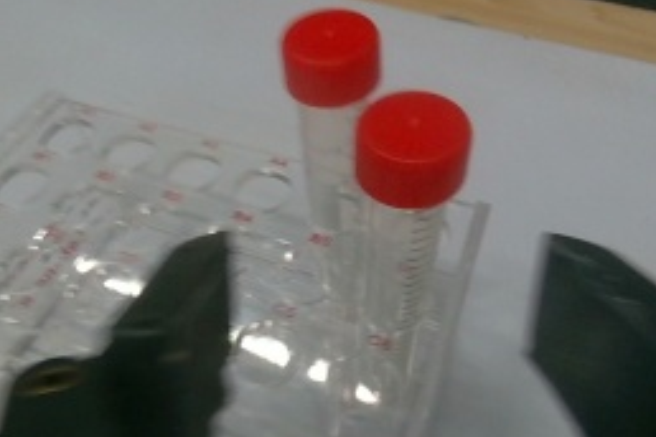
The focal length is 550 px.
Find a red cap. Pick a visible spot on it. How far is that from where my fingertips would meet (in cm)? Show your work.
Where the fingertips would meet: at (373, 275), depth ≈ 11.2 cm
Red cap: at (331, 39), depth ≈ 11.1 cm
Ahead = object depth - fingertip depth = 11.1 - 11.2 = -0.1 cm
Right of the fingertips ≈ -0.8 cm
Down from the fingertips ≈ -4.8 cm
Straight-line distance = sqrt(ahead^2 + right^2 + down^2) = sqrt((-0.1)^2 + (-0.8)^2 + (-4.8)^2) = 4.9 cm
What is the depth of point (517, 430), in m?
0.19
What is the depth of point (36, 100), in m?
0.31
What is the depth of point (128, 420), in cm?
6.8
